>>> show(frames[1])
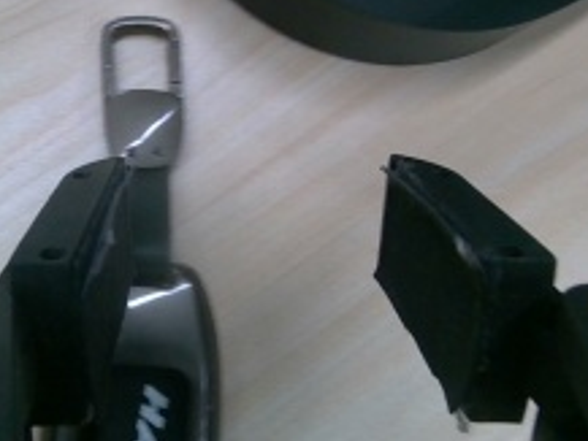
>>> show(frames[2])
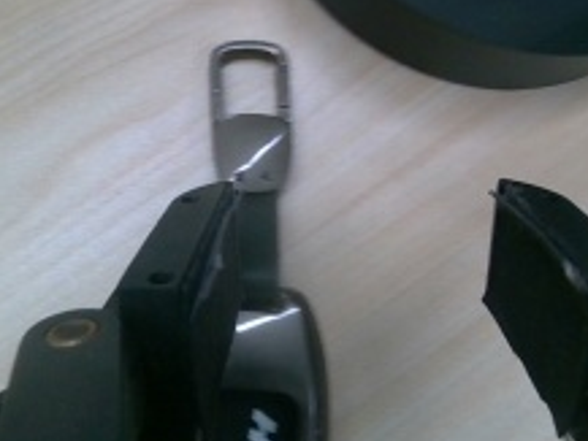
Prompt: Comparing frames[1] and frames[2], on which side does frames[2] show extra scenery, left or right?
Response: left

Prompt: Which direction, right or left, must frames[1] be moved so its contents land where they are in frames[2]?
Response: right

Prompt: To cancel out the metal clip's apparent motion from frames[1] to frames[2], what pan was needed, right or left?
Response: right

